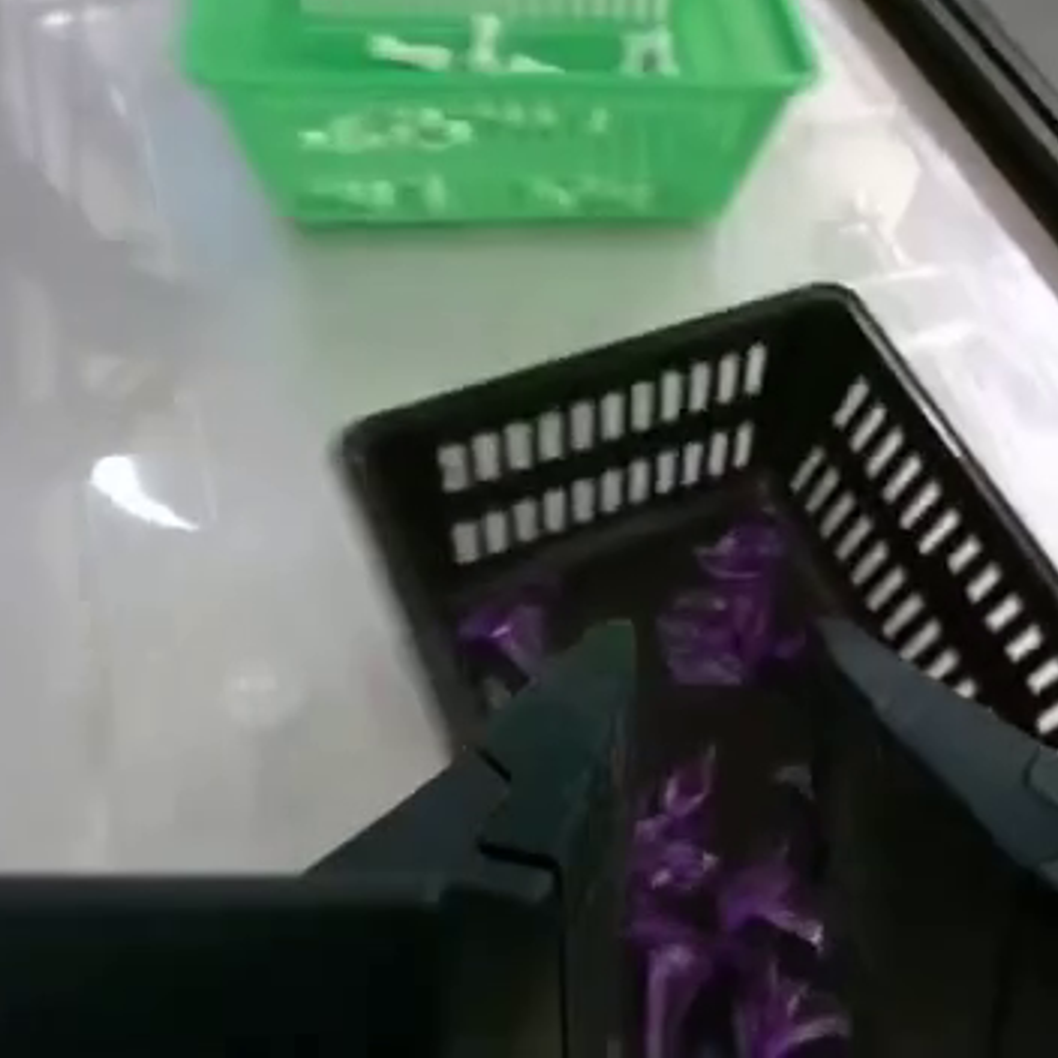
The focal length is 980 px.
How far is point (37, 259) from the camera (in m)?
0.254
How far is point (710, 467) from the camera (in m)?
0.229
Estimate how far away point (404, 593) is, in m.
0.163
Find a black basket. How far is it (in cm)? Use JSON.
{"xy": [545, 476], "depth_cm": 20.4}
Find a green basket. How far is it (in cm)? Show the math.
Position in the image: (398, 139)
Endpoints: (220, 100), (785, 100)
Apparent size = 785 - 220 = 565 px
Actual size ≈ 13.6 cm
Depth = focal length · actual size / apparent size = 980 · 13.6 / 565 = 23.6 cm
